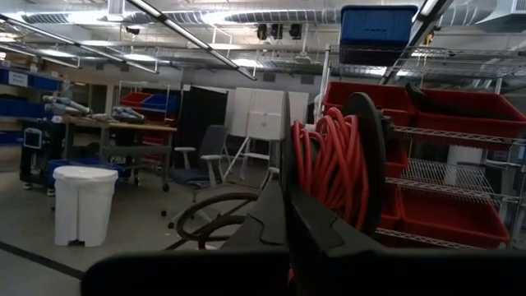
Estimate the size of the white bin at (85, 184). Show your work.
Physical span ≈ 61.1 cm
Opposite edges: (83, 241), (85, 167)
Span in the image = √((85 - 83)² + (241 - 167)²) = 74 px
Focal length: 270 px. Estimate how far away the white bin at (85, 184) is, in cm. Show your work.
Distance from the camera = focal length × physical span / span in the image = 270 × 61.1 / 74 = 222.9 cm
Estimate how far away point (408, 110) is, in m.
1.735
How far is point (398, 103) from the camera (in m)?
1.856
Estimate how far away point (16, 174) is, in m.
3.754
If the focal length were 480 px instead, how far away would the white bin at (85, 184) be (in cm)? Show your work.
Distance from the camera = focal length × physical span / span in the image = 480 × 61.1 / 74 = 396.3 cm
